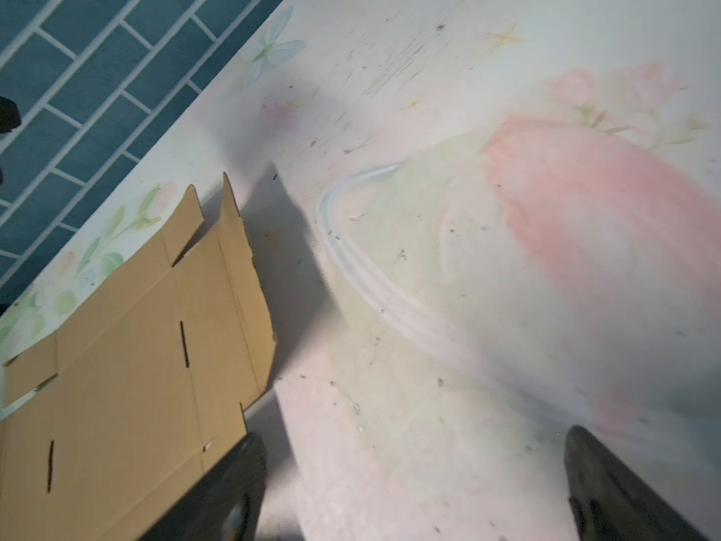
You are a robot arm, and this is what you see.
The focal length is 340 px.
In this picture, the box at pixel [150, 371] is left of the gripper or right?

left

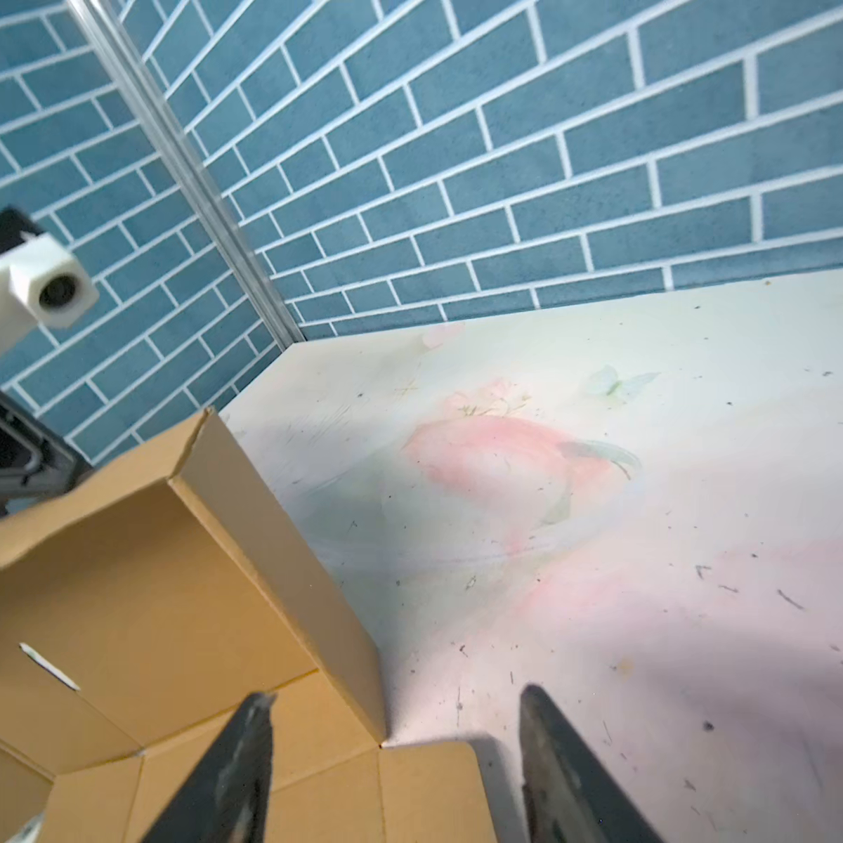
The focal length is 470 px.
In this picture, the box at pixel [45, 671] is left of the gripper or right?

left

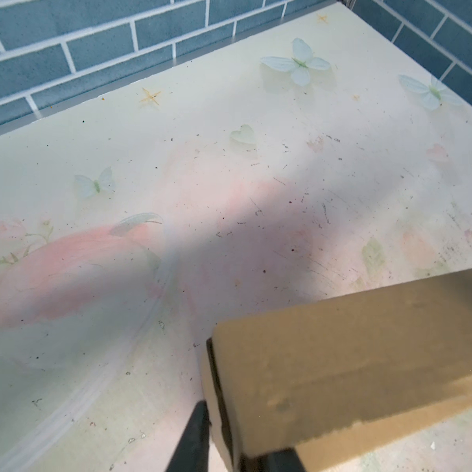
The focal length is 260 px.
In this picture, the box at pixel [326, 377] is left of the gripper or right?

right

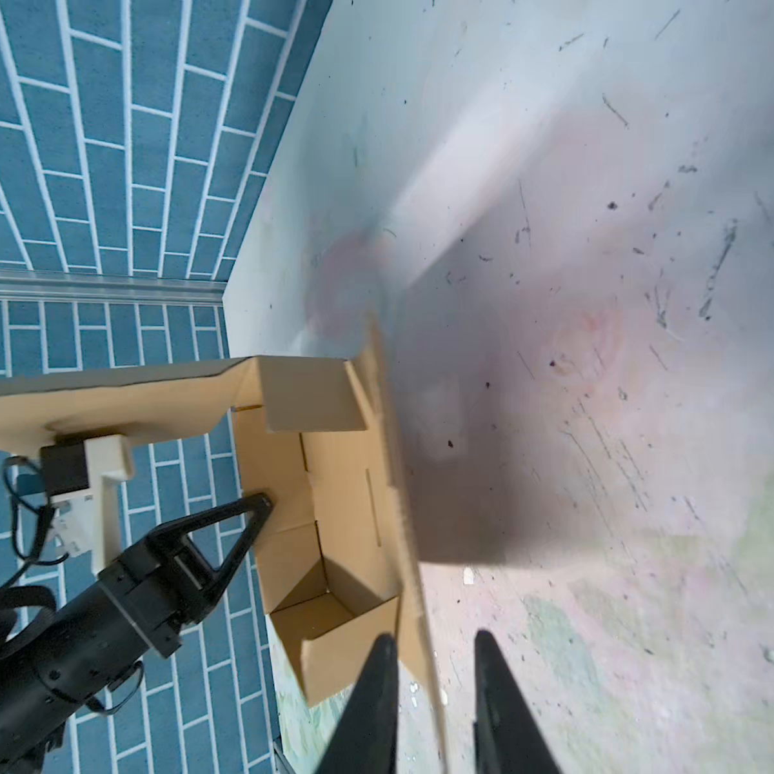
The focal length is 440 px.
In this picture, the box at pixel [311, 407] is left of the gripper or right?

left

